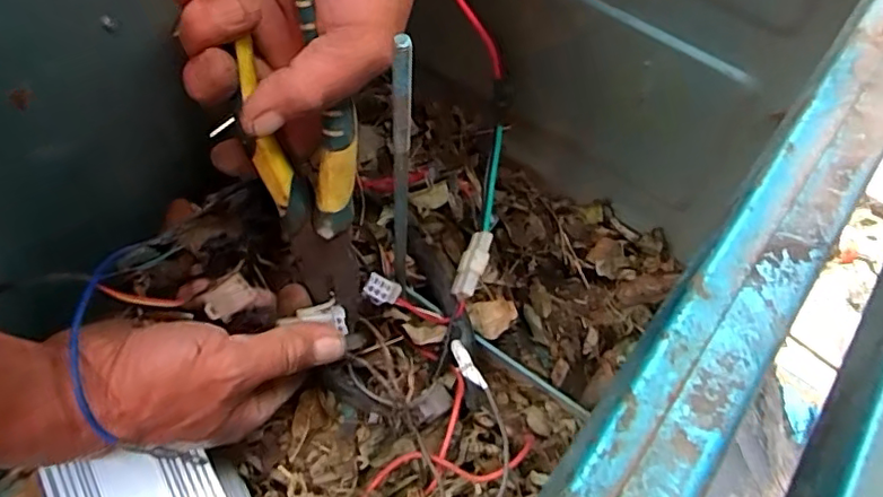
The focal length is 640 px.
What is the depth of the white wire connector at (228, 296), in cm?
30.1
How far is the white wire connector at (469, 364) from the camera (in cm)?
35.7
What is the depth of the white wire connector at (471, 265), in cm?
39.8
